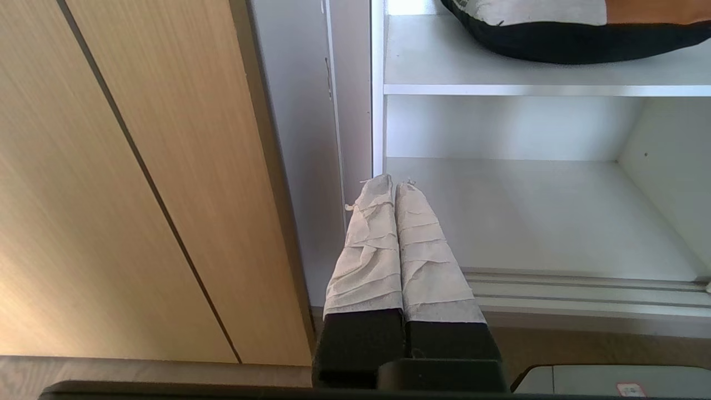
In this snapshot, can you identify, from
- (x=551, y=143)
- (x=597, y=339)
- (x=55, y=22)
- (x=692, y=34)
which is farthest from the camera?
(x=551, y=143)

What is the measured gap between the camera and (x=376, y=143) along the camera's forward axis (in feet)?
1.603

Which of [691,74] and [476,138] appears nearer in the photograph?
[691,74]

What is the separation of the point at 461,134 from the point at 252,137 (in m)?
0.816

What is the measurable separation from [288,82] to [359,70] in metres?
0.087

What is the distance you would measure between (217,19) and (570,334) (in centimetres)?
89.5

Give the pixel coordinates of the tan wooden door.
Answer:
(139, 184)

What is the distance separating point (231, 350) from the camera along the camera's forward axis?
0.782 metres

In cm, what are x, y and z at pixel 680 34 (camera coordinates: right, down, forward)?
(52.0, -27.7, 56.9)

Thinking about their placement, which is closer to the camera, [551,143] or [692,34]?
[692,34]

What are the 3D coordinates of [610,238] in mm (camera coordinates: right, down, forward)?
(639, 79, 892)

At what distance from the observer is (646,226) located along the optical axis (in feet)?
2.981

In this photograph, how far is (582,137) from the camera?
41.90 inches

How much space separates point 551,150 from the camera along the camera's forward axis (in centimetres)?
110.9

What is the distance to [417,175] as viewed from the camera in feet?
3.639

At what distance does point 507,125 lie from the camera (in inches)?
41.61

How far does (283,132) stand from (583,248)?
31.40 inches

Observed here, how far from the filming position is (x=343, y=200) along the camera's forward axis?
21.98 inches
